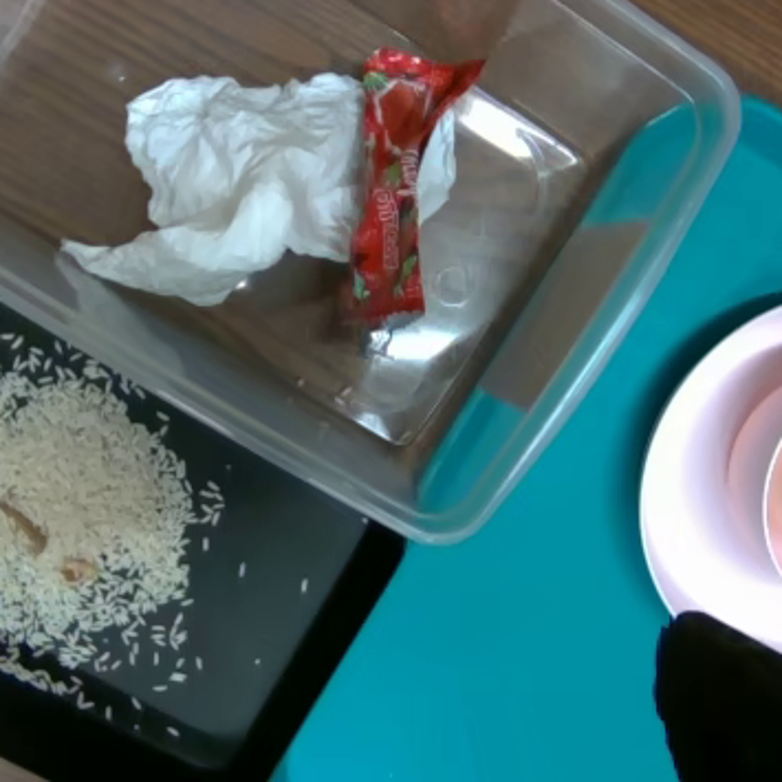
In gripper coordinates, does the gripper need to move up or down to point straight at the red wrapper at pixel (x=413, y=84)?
up
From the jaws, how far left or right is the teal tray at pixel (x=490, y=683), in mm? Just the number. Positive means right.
84
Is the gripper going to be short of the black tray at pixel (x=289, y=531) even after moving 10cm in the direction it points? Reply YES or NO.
YES.
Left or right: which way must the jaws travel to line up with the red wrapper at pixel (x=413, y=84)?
right
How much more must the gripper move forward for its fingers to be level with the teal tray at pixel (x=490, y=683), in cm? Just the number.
18.2
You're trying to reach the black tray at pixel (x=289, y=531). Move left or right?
left
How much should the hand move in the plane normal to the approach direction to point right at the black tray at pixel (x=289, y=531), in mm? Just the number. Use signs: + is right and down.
-15, 140
